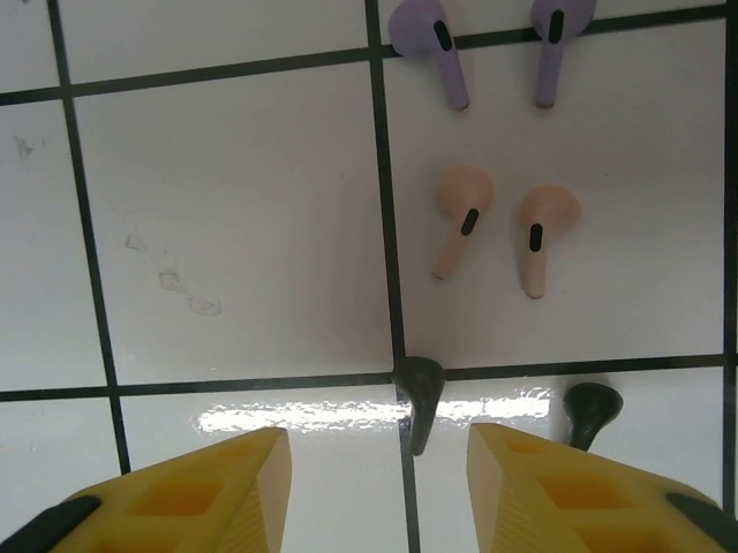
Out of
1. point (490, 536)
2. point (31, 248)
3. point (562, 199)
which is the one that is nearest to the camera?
point (490, 536)

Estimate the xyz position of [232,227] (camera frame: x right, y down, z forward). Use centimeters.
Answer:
(-4.4, -1.7, 14.5)

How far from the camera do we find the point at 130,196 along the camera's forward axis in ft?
0.482

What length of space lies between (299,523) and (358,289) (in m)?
0.085

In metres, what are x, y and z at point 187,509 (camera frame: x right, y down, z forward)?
(-0.029, 0.037, 0.073)

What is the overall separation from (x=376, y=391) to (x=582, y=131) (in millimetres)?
101

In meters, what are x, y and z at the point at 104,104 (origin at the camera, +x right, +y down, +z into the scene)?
(-0.084, -0.057, 0.144)

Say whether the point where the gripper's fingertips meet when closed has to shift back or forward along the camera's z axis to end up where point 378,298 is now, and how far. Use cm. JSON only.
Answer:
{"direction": "forward", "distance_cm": 5.1}

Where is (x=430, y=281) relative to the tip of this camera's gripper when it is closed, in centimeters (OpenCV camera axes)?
(1.7, -3.4, 4.9)

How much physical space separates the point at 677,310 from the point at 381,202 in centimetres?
9.5

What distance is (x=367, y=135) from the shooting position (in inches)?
5.43

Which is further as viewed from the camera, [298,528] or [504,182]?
[298,528]

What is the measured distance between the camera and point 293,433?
153mm

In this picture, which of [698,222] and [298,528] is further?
[298,528]

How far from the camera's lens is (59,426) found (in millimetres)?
160

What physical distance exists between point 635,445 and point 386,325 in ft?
0.287

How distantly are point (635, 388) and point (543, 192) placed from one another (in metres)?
0.068

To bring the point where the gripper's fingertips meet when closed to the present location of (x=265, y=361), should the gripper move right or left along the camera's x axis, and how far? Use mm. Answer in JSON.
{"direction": "left", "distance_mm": 36}

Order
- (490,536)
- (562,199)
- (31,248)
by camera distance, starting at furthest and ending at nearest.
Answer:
(31,248)
(562,199)
(490,536)

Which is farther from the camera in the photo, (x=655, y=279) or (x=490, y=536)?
(x=655, y=279)

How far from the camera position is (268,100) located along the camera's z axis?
0.139m

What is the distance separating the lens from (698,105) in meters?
0.129

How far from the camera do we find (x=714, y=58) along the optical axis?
12.7 centimetres

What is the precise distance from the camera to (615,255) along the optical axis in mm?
136

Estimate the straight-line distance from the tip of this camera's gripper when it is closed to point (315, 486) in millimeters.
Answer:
74

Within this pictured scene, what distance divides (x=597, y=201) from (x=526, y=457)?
3.57 inches

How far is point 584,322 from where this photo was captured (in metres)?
0.139
